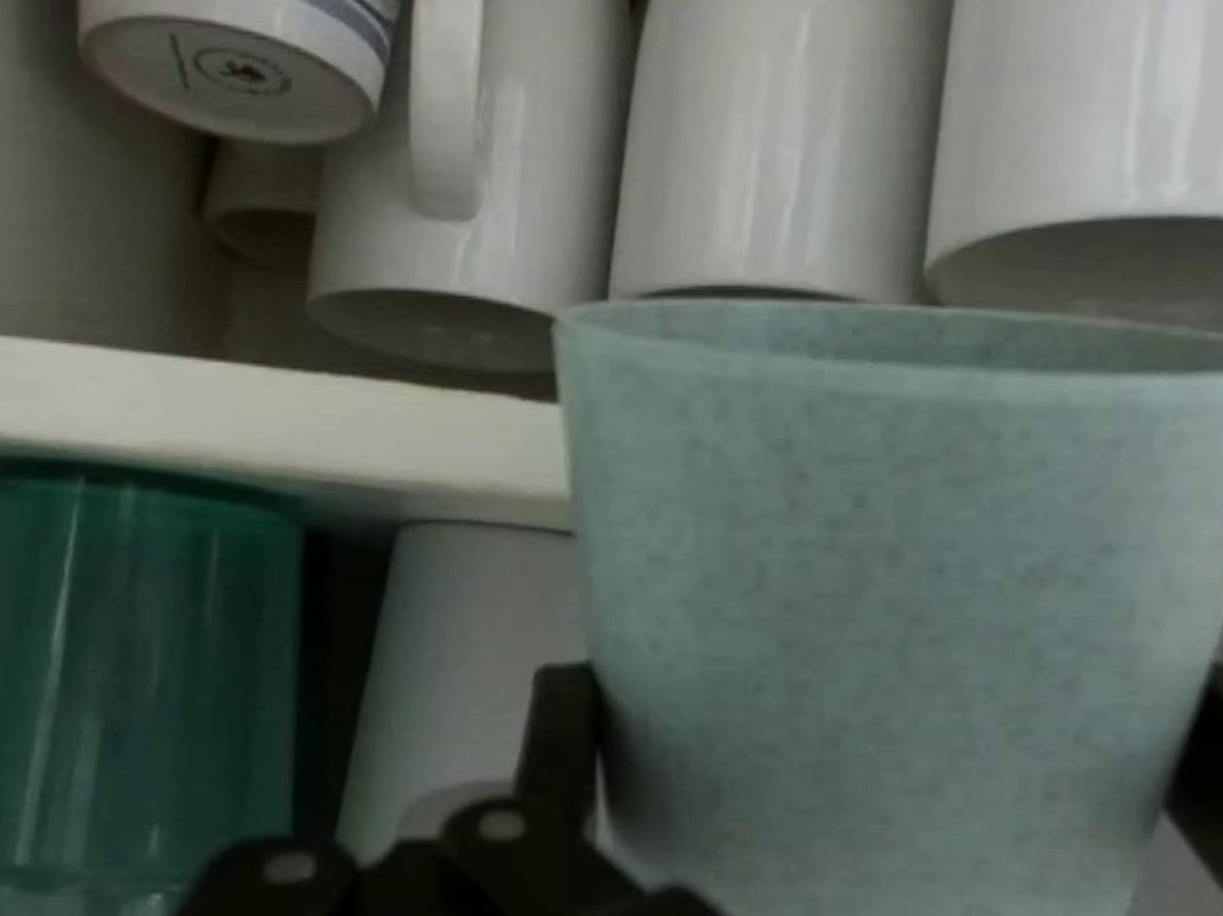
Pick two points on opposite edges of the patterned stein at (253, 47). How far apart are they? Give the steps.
Actual span: about 7.1 cm
Opposite edges: (79, 47), (391, 47)
Apparent span = 391 - 79 = 312 px
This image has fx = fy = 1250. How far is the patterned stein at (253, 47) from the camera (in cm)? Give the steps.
Distance from the camera = focal length * actual span / apparent span = 1250 * 7.1 / 312 = 28.4 cm
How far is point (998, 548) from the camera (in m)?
0.119
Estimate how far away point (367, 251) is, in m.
0.344
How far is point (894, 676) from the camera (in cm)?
12.6
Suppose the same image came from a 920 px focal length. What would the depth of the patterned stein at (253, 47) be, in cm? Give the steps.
Distance from the camera = focal length * actual span / apparent span = 920 * 7.1 / 312 = 20.9 cm
